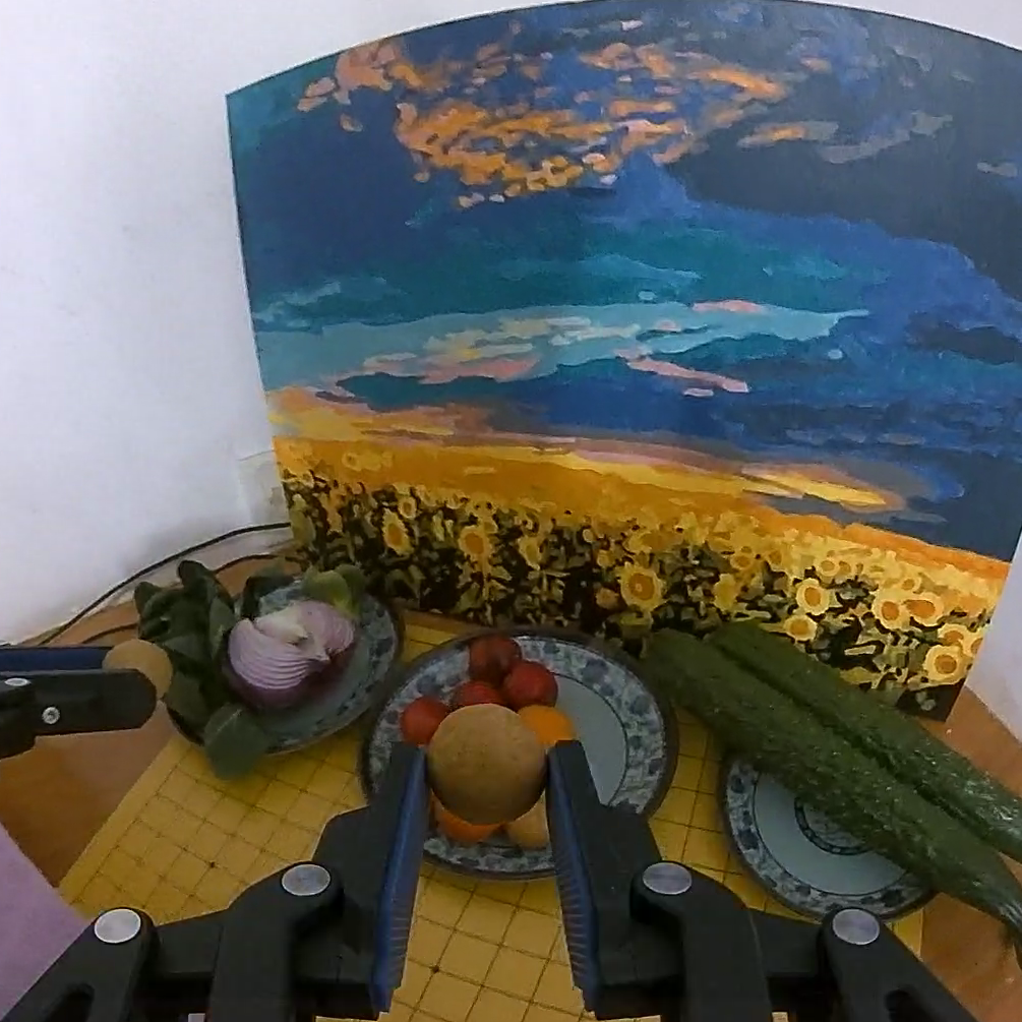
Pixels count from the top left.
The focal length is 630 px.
- If columns are counted from the image's right edge, is the brown fruit at (486, 759)'s column number minus the sunflower painting's positive or negative?
(A) positive (B) negative
- (A) positive
- Would turning the camera left reduce the error in centring the long cucumber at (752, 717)?
(A) no (B) yes
- (A) no
- To centre the long cucumber in the photo, should the long cucumber be slid left or right, as seen from the camera?
(A) left (B) right
- (A) left
- At a constant speed, which of the brown fruit at (486, 759) or the long cucumber would the camera reach later if heading straight for it?
(A) the long cucumber (B) the brown fruit
- (A) the long cucumber
- If a card slides sideways across the lens and the brown fruit at (486, 759) is still visible after the sunflower painting is hidden, which side did the card come from, left or right?
(A) right (B) left
- (A) right
